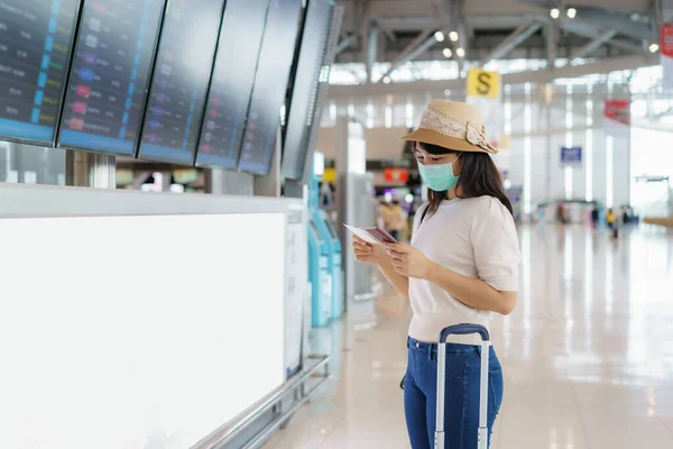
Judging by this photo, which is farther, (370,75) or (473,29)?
(473,29)

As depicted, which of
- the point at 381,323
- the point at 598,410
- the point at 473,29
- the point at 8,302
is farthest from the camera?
the point at 473,29

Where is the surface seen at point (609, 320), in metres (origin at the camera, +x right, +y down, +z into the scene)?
(3.19, 1.12, 8.97)

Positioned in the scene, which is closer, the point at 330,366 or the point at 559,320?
the point at 330,366

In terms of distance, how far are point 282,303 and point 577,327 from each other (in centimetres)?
494

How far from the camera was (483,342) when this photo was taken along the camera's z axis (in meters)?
2.18

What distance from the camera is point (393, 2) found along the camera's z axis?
28.1 m

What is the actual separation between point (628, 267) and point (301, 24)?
1262cm

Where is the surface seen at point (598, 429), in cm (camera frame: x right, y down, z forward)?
(164, 128, 480)

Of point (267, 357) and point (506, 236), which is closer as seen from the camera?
point (506, 236)

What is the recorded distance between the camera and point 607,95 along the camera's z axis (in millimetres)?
39062

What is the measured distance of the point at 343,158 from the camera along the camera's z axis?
11.3m

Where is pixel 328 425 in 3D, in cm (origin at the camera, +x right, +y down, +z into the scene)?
(-5, 128, 488)

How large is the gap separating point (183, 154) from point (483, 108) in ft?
49.4

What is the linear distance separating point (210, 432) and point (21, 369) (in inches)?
57.6

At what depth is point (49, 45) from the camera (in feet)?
8.64

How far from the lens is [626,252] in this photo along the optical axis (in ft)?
71.0

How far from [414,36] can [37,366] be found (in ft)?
134

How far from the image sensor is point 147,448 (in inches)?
117

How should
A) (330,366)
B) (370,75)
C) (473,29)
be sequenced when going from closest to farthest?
(330,366) < (370,75) < (473,29)

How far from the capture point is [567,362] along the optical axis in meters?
6.71

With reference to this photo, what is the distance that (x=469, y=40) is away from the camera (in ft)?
133

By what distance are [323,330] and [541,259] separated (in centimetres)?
1087
